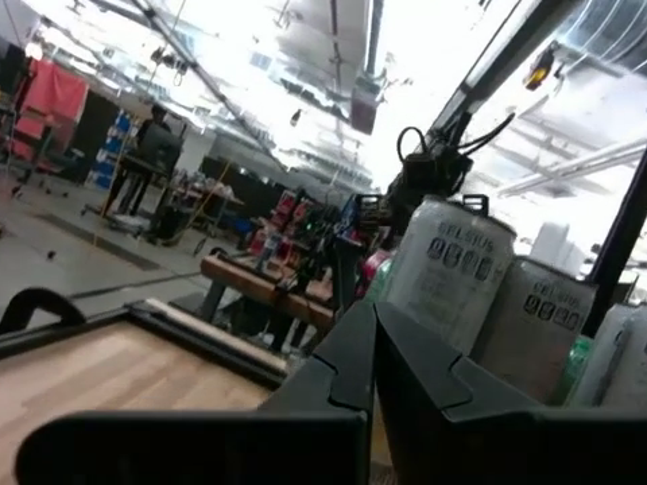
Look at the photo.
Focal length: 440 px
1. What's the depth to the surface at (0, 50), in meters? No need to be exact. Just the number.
3.80
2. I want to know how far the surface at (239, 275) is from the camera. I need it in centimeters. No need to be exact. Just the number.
181
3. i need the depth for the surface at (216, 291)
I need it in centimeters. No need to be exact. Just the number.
188
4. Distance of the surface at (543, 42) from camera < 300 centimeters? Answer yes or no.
Yes
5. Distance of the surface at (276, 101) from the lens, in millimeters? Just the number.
5541
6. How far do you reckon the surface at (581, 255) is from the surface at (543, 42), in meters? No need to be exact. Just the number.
3.17
